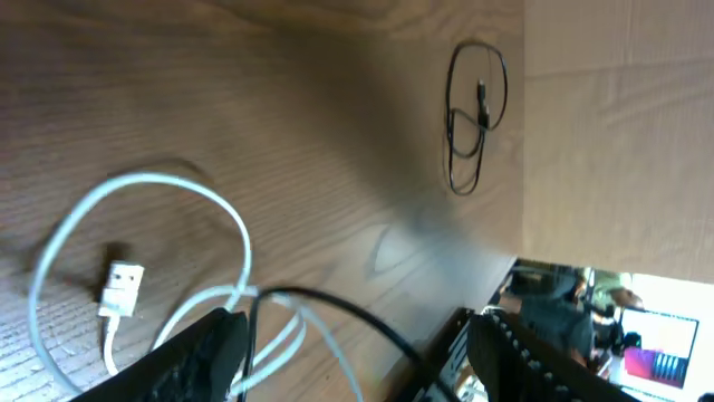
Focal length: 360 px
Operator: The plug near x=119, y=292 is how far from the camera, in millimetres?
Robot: Around 179 mm.
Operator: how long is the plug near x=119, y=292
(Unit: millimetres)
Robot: I make the plug near x=119, y=292 about 27 mm.
